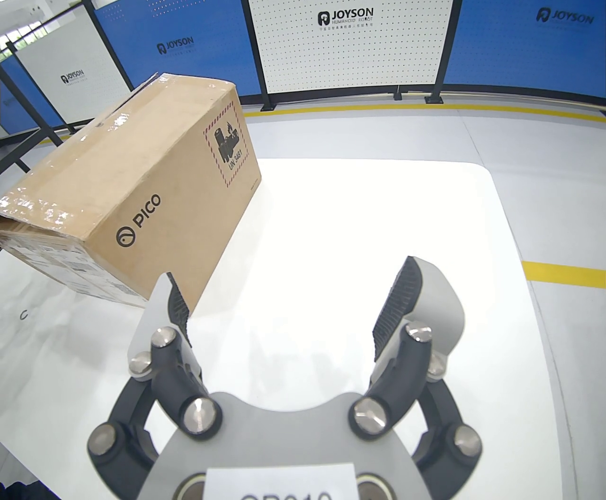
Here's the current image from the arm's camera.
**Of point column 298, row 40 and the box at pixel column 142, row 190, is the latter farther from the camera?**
No

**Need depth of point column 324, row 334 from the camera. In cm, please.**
26.9 cm

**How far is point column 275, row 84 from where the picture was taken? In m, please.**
2.040 m

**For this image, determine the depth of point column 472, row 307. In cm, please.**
25.8 cm

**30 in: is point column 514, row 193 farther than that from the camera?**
Yes

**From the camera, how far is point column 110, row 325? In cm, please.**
31.9 cm

